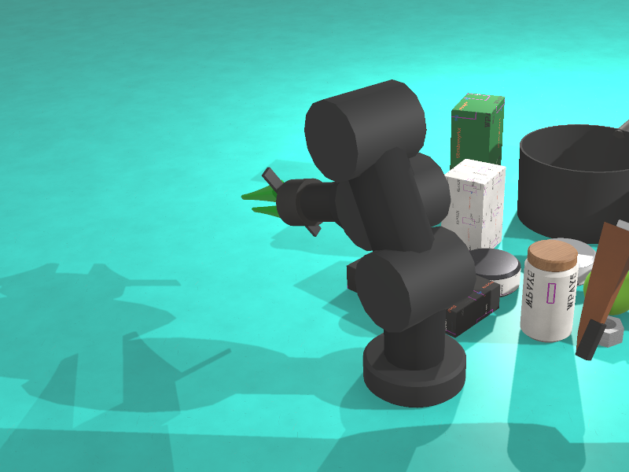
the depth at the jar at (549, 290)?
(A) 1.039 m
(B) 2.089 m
A
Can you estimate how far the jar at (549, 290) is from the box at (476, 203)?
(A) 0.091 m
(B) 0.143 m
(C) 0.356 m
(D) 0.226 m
D
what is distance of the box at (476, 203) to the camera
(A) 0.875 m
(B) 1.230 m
B
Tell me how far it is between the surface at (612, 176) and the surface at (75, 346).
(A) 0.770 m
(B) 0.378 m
A
